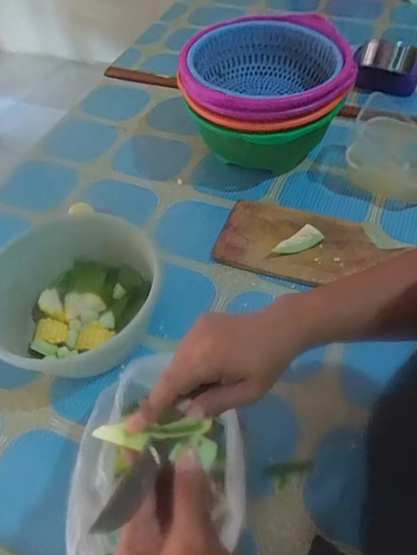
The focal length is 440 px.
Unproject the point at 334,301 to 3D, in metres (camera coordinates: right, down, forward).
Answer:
(0.106, 0.020, 0.366)

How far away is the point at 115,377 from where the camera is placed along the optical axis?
607 millimetres

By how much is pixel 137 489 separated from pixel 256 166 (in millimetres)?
675

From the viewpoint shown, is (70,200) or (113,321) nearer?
(113,321)

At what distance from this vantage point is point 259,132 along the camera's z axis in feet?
2.356

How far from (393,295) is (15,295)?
521mm

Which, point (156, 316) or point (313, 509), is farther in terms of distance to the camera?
point (156, 316)

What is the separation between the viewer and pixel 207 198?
2.683ft

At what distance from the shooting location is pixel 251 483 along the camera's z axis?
0.531m

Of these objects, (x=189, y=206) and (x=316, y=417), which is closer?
(x=316, y=417)

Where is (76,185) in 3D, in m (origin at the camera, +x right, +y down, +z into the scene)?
(-0.266, -0.186, 0.879)

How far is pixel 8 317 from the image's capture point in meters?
0.632

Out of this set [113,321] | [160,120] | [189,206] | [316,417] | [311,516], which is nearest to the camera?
[311,516]

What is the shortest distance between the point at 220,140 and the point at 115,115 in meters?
0.456

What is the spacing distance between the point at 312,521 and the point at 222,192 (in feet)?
1.824

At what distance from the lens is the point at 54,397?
1.932 feet

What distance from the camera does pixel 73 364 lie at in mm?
520

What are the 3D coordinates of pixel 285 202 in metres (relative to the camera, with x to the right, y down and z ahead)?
(0.142, -0.140, 0.804)

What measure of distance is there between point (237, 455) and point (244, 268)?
1.000ft

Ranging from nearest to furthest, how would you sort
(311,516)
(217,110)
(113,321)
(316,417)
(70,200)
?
(311,516) < (316,417) < (113,321) < (217,110) < (70,200)

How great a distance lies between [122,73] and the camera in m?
1.109

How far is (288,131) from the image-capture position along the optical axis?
718 millimetres

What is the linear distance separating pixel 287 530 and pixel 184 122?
0.827 meters
